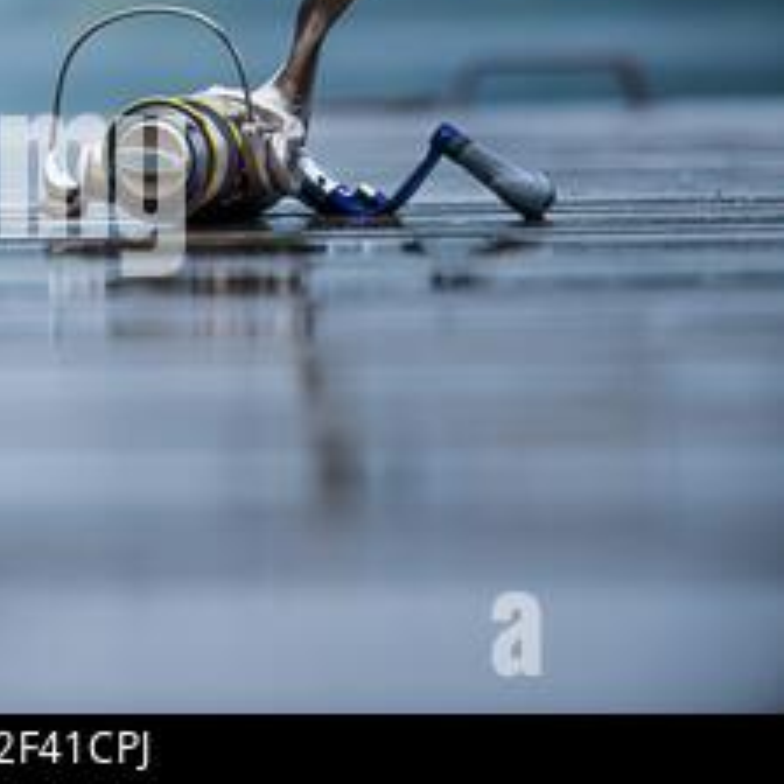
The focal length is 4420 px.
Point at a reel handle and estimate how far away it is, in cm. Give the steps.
Pixel: (498, 173)
Edge pixels: (435, 134), (547, 208)
Size in the image = sqrt((547 - 435)^2 + (208 - 134)^2) = 134 px
Actual size ≈ 4.7 cm
Distance from the camera = focal length * actual size / size in the image = 4420 * 4.7 / 134 = 155.0 cm
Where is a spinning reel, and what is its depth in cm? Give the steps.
Pixel: (250, 138)
Edge pixels: (54, 134), (551, 183)
Size in the image = sqrt((551 - 54)^2 + (183 - 134)^2) = 499 px
Actual size ≈ 17.2 cm
Distance from the camera = focal length * actual size / size in the image = 4420 * 17.2 / 499 = 152.4 cm
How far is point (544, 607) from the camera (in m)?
0.901
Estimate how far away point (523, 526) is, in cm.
94.9
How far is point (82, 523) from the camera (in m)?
0.957
